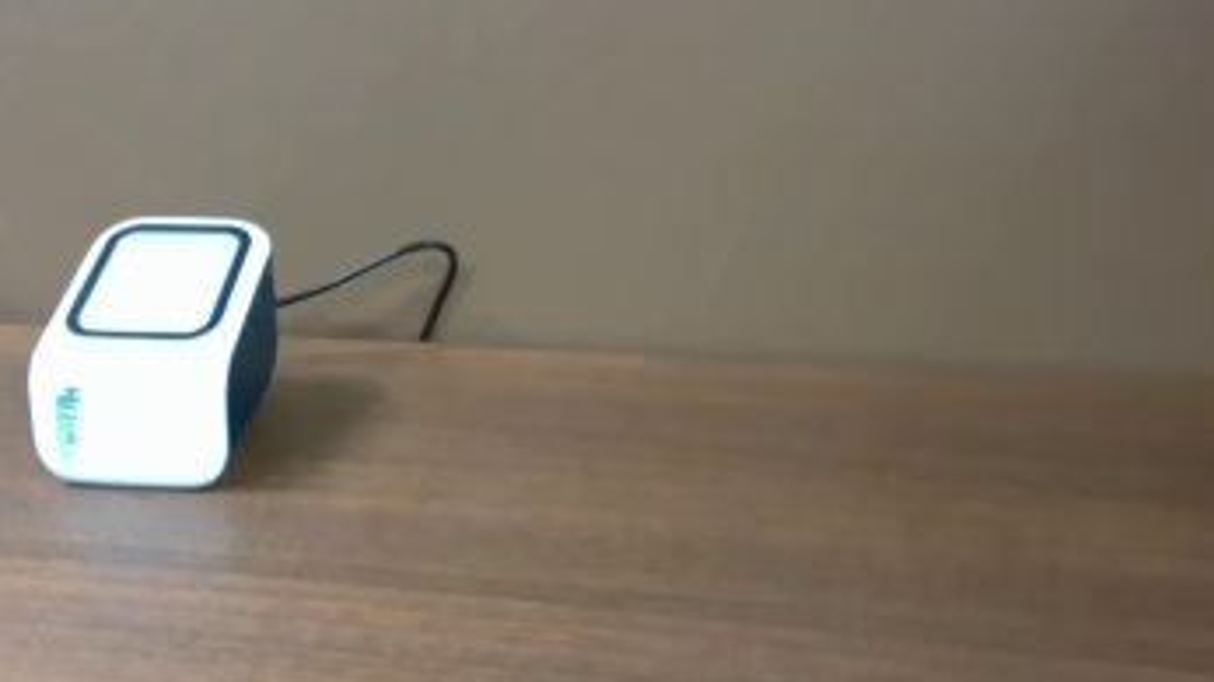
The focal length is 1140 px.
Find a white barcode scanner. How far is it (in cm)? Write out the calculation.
Position in the image: (155, 354)
Opposite edges: (36, 353), (274, 353)
Size in pixels = 274 - 36 = 238 px
Real size ~ 10.4 cm
Depth = focal length * real size / size in pixels = 1140 * 10.4 / 238 = 49.8 cm
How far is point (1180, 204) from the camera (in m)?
0.56
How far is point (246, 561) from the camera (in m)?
0.45
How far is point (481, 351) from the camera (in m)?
0.63
